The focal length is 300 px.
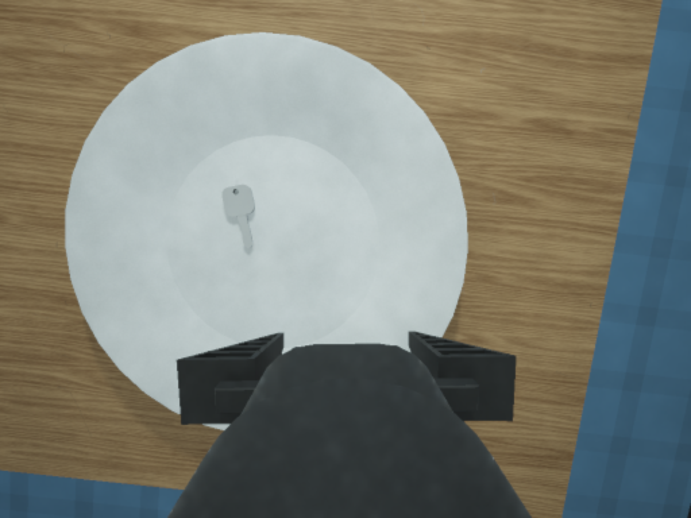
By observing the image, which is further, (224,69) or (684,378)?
(684,378)

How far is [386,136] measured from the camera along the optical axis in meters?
0.194

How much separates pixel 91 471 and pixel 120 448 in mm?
31

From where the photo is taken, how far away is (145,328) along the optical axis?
0.206m

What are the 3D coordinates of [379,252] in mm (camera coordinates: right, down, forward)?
(24, -4, 211)

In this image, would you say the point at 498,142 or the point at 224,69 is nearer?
the point at 224,69

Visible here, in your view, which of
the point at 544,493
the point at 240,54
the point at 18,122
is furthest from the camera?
the point at 544,493

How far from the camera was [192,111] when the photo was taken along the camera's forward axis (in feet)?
0.640

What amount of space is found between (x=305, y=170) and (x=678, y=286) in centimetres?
28.3

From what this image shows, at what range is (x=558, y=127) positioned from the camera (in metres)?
0.207

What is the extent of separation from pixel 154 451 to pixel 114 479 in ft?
0.133

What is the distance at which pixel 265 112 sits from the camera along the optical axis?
0.199 meters

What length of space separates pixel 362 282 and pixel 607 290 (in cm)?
18.1

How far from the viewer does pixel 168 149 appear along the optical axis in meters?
0.199

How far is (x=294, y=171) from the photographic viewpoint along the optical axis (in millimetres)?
206

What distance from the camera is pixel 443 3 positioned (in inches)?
7.88

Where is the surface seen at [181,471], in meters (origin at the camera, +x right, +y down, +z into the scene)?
(-0.127, 0.165, 0.230)
